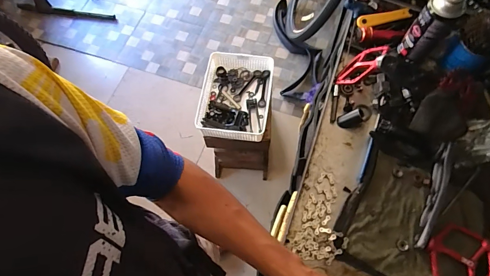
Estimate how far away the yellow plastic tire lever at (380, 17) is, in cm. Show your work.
Opposite edges: (356, 24), (411, 14)
Actual size ≈ 12.9 cm
Size in pixels = √((411 − 356)² + (24 − 14)²) = 56 px
Focal length ≈ 310 px
Depth = focal length × actual size ÷ size in pixels = 310 × 12.9 ÷ 56 = 71.4 cm
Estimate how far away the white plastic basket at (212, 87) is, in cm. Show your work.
Opposite edges: (239, 53), (229, 139)
Actual size ≈ 32.8 cm
Size in pixels = √((239 − 229)² + (139 − 53)²) = 87 px
Depth = focal length × actual size ÷ size in pixels = 310 × 32.8 ÷ 87 = 116.9 cm
